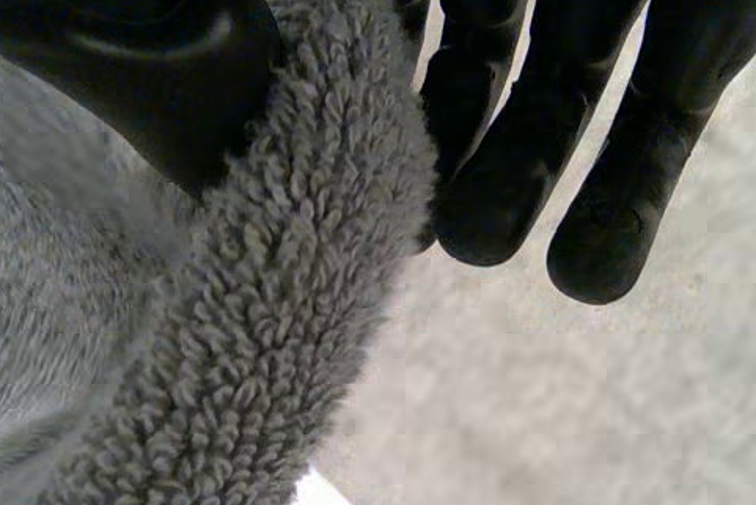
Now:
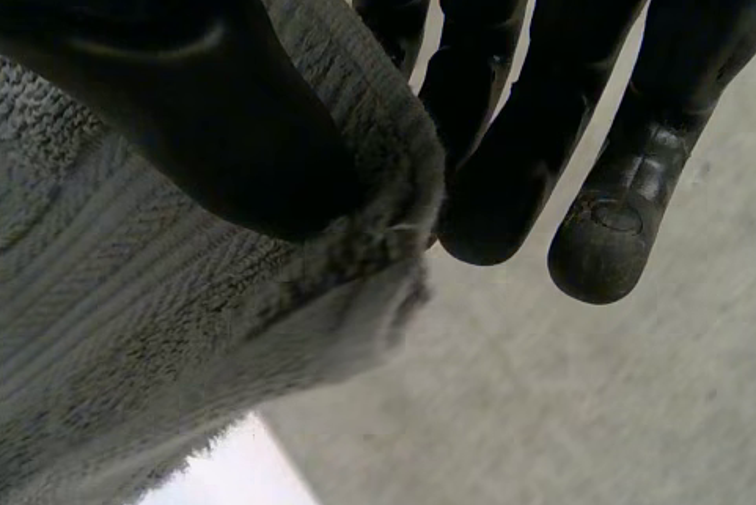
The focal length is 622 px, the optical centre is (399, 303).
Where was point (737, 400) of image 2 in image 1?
out of view
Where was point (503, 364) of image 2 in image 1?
[624, 405]
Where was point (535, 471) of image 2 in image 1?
out of view
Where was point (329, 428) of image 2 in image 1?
out of view
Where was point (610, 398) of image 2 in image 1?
out of view
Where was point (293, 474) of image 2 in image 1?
out of view
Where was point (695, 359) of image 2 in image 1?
out of view
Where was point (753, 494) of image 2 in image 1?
out of view
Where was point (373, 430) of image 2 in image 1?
out of view
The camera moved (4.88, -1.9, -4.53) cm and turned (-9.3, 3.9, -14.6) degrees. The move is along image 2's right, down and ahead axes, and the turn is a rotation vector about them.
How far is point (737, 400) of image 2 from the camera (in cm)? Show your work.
Same point in image 1: out of view, so can't triangulate
Depth ≈ 66.5 cm
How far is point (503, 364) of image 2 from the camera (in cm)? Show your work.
Same point in image 1: (624, 405)
Lens distortion: small
With the camera's turn undone = (624, 405) rotated by (9.3, -3.9, 14.6) degrees = (555, 349)
Disparity in x = 555 - 503 = 52 px
Pixels from centre = 555 - 399 = 156 px
Depth = (focal length * move right - pixels from centre * move ahead) / disparity = (622 * 4.88 - 156 * (-4.53)) / 52 = (3035.36 - (-706.68)) / 52 = 3742.04 / 52 = 72.0 cm
